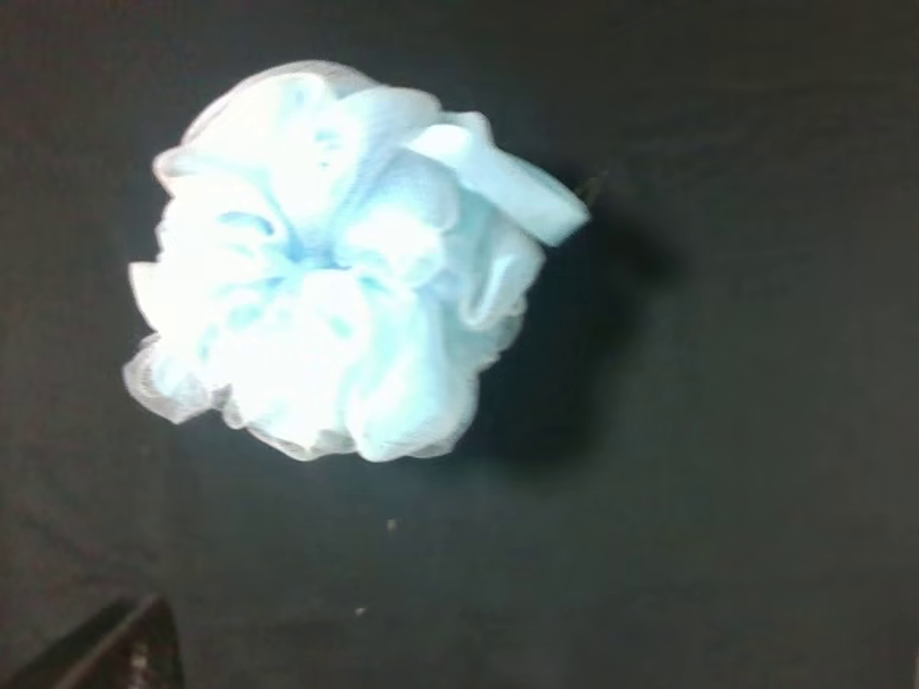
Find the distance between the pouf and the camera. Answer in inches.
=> 12.7 inches
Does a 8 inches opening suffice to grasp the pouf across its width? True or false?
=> True
